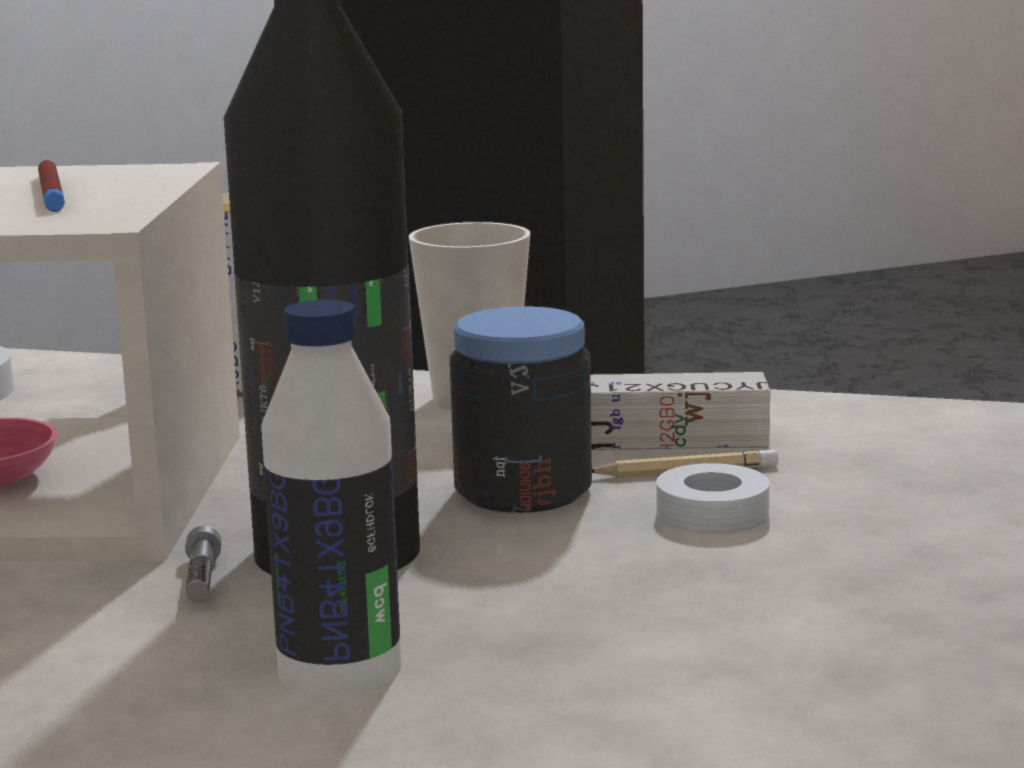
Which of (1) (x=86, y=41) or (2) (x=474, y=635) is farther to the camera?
(1) (x=86, y=41)

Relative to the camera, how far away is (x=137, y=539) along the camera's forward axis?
3.147 ft

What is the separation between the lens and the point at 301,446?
0.771 metres

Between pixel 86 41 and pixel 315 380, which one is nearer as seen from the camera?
pixel 315 380

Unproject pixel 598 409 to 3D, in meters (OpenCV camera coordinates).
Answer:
(0.053, 0.016, 1.111)

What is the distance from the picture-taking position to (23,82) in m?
3.797

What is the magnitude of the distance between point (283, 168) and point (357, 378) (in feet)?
0.455

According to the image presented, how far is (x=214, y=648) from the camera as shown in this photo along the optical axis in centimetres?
85.4

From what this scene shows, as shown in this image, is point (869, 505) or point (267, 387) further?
point (869, 505)

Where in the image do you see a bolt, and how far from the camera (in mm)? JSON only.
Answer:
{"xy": [201, 561], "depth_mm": 919}

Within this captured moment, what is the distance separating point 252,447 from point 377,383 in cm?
7.6

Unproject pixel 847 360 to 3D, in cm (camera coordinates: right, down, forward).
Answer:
(71.9, -5.0, 389.9)

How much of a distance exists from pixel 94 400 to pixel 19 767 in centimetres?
52.8

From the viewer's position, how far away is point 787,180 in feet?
14.904

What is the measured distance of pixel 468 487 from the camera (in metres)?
1.022

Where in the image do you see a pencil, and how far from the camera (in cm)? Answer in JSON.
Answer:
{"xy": [680, 461], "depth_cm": 106.9}

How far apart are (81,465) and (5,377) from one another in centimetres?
21.6

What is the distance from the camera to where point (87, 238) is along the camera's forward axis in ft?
2.998

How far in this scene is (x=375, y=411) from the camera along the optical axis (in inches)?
30.90
